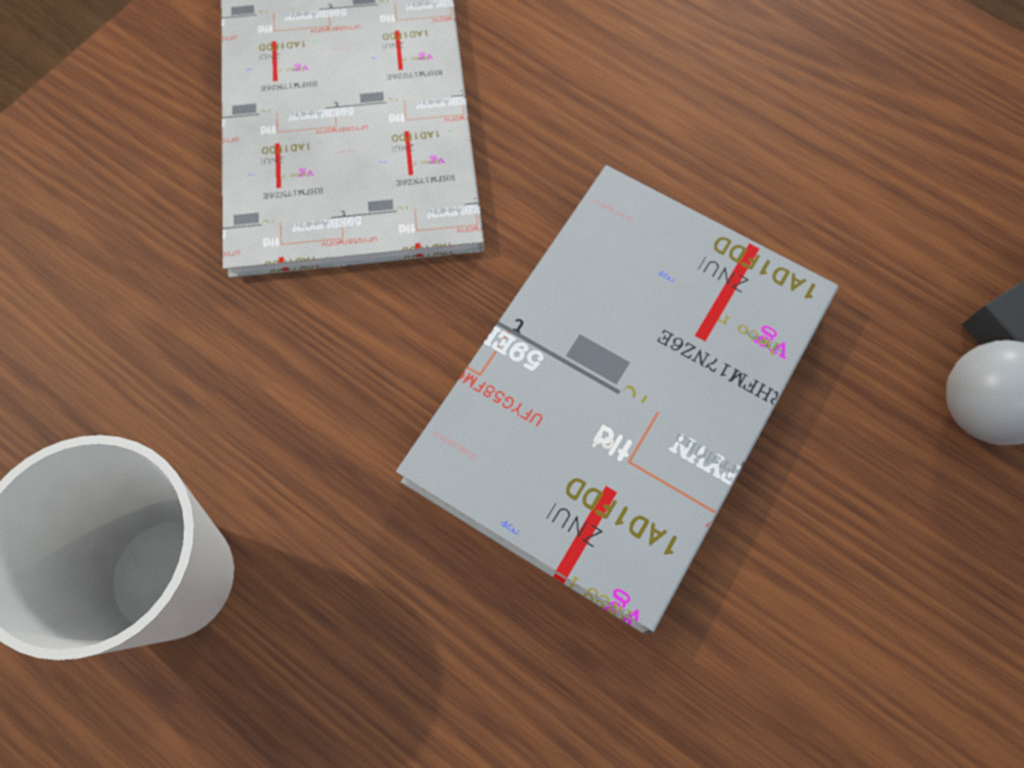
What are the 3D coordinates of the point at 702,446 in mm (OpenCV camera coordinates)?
(83, 27, 369)

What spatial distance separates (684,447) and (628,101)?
20.2 centimetres

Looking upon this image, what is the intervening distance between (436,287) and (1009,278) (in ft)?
0.94

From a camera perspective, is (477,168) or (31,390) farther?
(477,168)

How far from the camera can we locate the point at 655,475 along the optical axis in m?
0.36

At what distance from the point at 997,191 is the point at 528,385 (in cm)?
27.3

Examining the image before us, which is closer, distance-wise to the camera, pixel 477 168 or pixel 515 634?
pixel 515 634

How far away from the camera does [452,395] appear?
1.234ft

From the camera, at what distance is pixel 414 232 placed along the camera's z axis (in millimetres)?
416

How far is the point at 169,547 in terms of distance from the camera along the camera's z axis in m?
0.37

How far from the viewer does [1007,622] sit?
36.4cm

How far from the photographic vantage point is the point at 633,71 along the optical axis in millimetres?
465

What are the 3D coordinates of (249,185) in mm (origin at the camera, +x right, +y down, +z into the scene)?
(-132, -100, 425)

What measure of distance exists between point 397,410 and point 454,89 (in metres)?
0.18

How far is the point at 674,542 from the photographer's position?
13.95 inches

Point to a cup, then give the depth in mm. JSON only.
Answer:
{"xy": [104, 552], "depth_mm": 354}

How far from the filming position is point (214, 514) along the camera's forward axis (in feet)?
1.23
